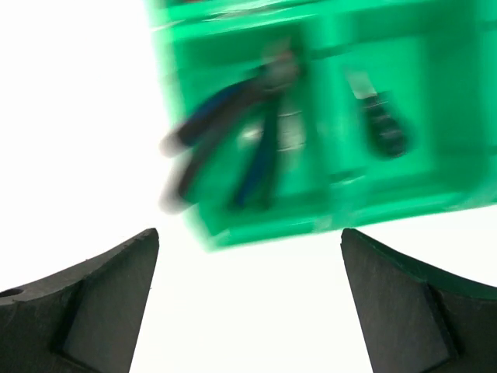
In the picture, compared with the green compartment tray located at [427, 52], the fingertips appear lower.
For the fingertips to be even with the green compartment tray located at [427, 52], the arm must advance 19.2 centimetres.
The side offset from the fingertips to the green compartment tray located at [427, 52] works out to 16.3 centimetres right.
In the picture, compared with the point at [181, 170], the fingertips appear lower.
